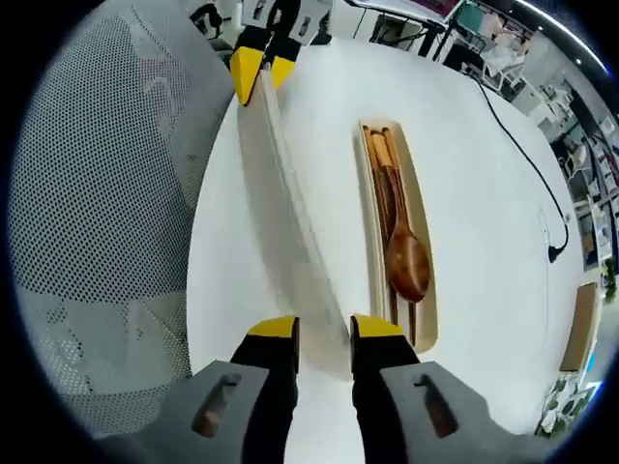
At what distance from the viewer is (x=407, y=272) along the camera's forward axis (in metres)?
0.153

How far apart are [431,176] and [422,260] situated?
0.116m

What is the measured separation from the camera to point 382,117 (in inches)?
9.37

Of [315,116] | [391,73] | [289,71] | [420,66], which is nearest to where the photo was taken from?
[289,71]

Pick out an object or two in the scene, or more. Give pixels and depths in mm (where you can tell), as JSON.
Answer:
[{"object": "cutlery case", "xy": [427, 246], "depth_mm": 165}, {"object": "case lid", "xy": [290, 241]}]

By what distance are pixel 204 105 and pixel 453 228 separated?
342mm

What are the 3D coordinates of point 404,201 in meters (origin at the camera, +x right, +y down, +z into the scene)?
(0.083, -0.025, 0.188)

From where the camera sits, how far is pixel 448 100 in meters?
0.289

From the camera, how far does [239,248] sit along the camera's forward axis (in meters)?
0.169

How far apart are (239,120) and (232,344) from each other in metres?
0.237

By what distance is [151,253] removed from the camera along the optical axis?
0.479ft

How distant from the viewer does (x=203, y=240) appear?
167 millimetres

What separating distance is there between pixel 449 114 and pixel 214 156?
0.374 metres

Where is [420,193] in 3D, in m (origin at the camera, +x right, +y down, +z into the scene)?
(0.095, -0.031, 0.176)

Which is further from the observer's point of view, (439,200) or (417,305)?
(439,200)

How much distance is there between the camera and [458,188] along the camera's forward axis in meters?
0.216

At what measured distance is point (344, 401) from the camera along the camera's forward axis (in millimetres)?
133

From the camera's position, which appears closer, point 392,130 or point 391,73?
point 392,130
